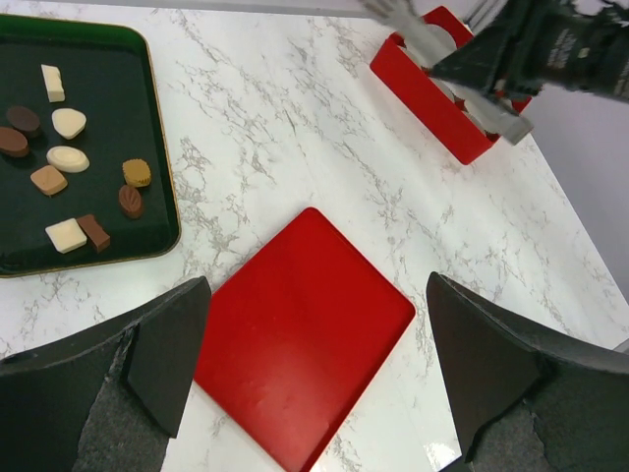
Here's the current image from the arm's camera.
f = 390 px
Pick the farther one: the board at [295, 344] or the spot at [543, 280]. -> spot at [543, 280]
